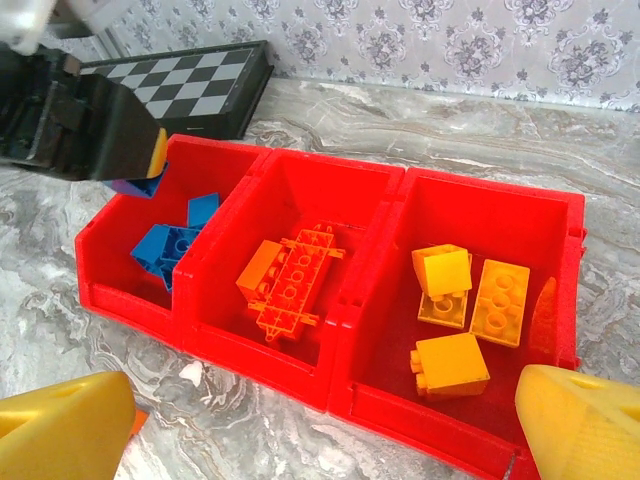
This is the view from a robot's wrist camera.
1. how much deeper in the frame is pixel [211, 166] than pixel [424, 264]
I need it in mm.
107 mm.
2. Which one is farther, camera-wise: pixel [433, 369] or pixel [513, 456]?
Pixel [433, 369].
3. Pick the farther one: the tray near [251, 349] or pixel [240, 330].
Pixel [240, 330].
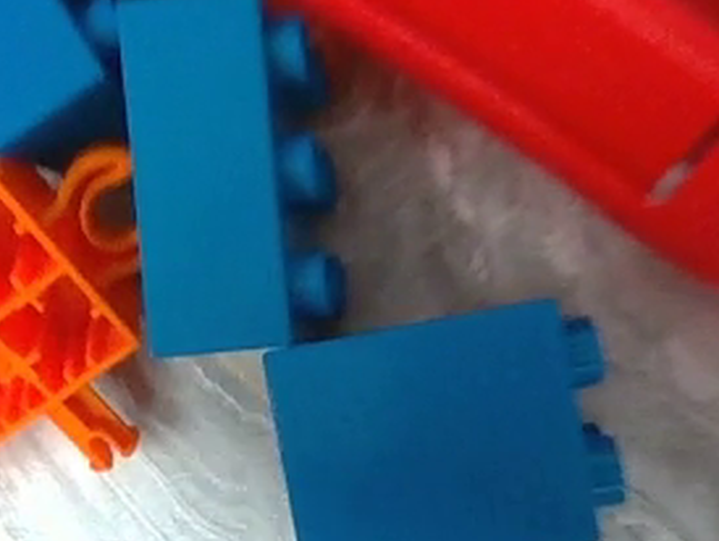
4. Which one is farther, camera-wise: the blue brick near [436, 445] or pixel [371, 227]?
Pixel [371, 227].
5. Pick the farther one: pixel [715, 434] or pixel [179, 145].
Pixel [715, 434].
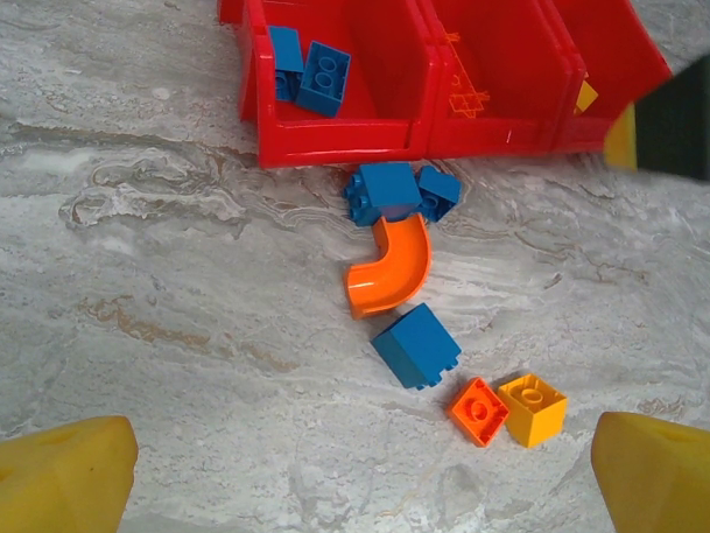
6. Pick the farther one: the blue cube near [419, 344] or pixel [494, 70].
Pixel [494, 70].
